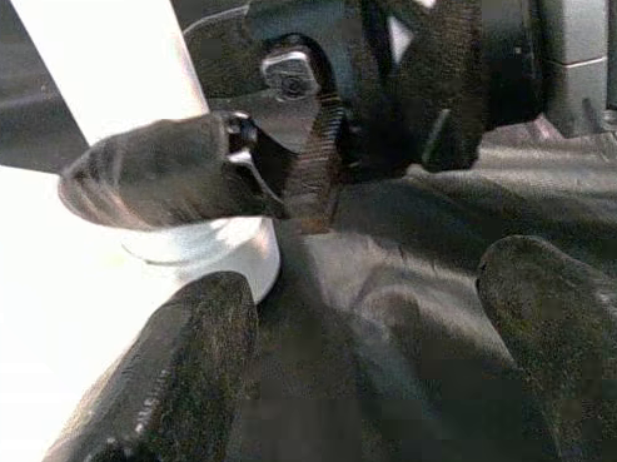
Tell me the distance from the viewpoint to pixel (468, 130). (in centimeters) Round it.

Approximately 10 cm.

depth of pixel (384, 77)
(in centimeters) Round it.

It's about 10 cm away.

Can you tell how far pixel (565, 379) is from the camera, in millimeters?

Its depth is about 74 mm.

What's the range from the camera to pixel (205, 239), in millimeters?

Its depth is about 145 mm.

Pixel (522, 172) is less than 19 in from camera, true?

Yes

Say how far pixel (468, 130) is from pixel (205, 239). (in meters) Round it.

Approximately 0.08 m.

